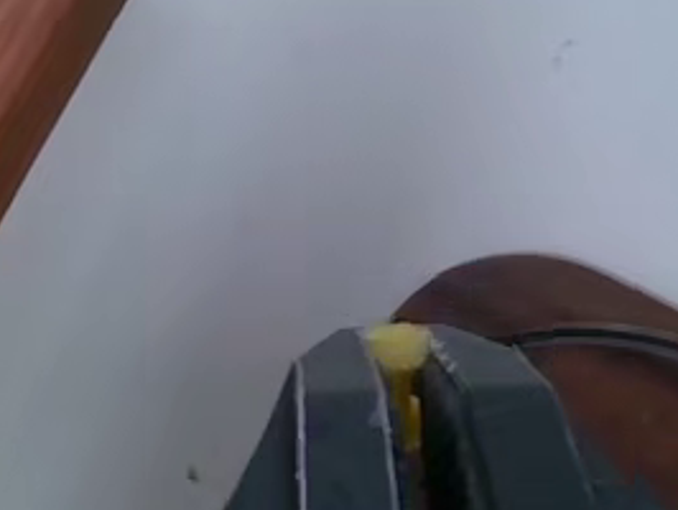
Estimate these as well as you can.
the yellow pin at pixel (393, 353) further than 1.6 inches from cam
yes

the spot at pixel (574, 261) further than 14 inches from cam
no

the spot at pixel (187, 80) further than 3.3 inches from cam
yes

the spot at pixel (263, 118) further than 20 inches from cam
no

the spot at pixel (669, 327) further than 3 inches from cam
yes

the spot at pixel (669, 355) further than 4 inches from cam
yes

